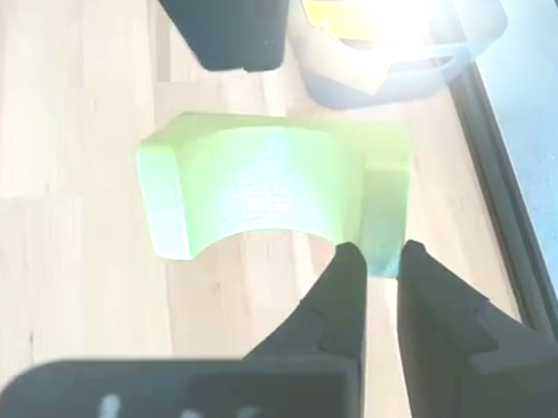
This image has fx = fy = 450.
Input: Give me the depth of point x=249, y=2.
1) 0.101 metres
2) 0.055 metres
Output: 1)
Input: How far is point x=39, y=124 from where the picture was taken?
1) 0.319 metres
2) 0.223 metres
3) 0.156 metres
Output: 1)
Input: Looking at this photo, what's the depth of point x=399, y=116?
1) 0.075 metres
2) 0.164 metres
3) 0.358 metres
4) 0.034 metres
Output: 3)
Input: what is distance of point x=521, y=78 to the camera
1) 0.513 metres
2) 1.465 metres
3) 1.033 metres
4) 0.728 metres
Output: 2)
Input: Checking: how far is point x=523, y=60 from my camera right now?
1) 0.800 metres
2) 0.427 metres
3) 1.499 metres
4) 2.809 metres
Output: 3)
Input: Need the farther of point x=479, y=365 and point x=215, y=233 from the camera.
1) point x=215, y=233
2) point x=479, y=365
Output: 1)
